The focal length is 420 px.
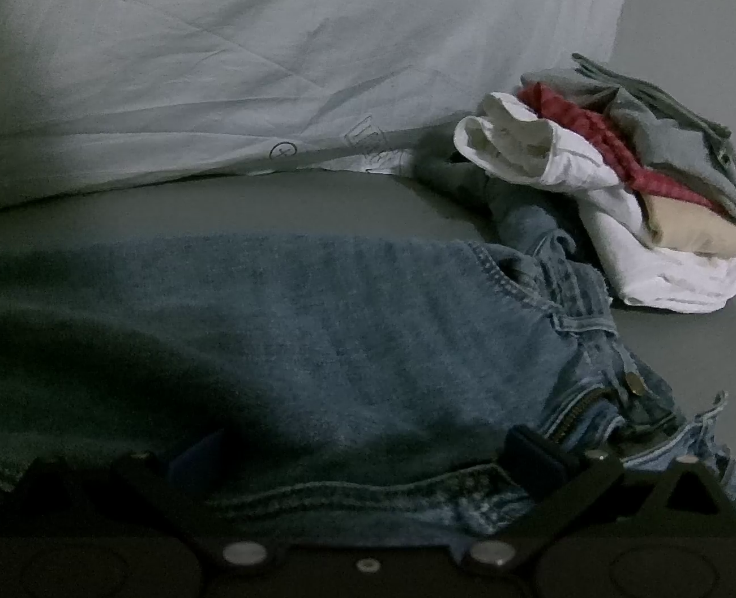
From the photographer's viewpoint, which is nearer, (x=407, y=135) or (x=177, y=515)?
(x=177, y=515)

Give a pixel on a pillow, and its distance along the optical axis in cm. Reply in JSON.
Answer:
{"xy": [250, 60], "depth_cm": 29.8}

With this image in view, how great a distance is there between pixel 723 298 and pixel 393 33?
442 mm

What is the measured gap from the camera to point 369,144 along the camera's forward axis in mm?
428

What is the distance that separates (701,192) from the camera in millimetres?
272

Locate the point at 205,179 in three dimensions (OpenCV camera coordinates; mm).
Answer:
(-159, -119, 380)

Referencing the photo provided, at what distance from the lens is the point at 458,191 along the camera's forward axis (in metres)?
0.435

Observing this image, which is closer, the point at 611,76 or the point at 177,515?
the point at 177,515

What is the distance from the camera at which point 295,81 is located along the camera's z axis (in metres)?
0.335

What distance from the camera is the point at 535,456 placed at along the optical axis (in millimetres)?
101

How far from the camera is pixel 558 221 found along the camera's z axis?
0.336 metres

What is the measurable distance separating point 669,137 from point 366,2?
28.2cm

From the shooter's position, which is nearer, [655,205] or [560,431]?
[560,431]

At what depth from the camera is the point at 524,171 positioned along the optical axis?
31.7cm

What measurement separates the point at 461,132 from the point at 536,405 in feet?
0.981

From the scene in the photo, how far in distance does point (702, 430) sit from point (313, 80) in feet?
1.264

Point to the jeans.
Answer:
(307,343)

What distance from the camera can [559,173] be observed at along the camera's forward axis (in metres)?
0.283

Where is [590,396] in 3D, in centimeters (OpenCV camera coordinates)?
(9.9, 4.2, 16.4)
